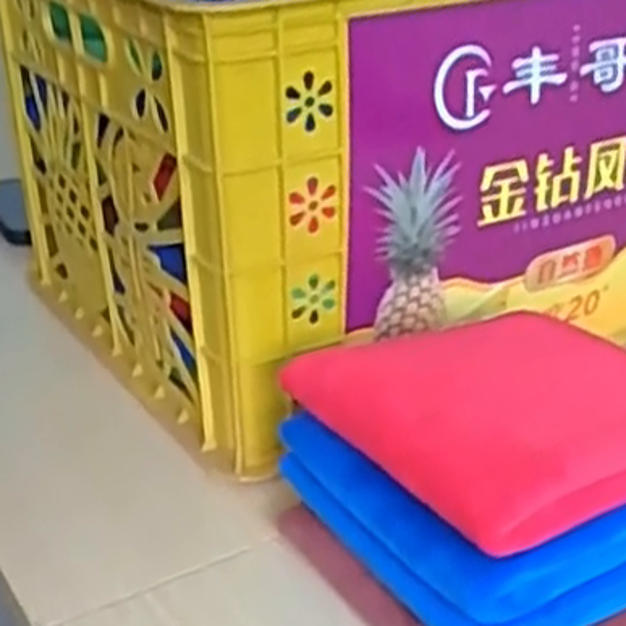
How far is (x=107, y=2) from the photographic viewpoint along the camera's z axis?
68.4 centimetres

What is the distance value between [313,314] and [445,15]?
0.196m

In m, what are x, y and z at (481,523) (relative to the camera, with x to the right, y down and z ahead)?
(0.072, 0.089, 0.465)

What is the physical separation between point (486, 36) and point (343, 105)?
4.24 inches

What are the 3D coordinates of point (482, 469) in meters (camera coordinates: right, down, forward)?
(0.075, 0.069, 0.479)

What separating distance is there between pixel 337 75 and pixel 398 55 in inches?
1.66

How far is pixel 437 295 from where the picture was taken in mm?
711

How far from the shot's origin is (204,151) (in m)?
0.605

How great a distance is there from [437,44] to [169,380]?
0.294 meters

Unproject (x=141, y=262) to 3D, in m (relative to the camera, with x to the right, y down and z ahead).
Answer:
(-0.115, -0.034, 0.742)

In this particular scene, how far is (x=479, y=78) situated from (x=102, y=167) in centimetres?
26.7

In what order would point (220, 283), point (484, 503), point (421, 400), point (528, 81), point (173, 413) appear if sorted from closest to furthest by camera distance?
point (484, 503) → point (421, 400) → point (220, 283) → point (528, 81) → point (173, 413)

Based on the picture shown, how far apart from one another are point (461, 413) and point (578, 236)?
0.973ft

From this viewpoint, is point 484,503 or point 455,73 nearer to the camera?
point 484,503

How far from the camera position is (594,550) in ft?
1.628

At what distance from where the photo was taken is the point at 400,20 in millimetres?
633

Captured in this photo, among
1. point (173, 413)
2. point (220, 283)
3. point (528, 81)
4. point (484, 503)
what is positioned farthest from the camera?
point (173, 413)

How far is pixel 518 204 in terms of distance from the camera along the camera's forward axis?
0.722m

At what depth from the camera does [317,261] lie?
0.651 m

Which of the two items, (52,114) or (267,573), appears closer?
(267,573)

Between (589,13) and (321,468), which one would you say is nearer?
(321,468)

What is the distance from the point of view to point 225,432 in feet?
2.241

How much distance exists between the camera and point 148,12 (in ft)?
2.000
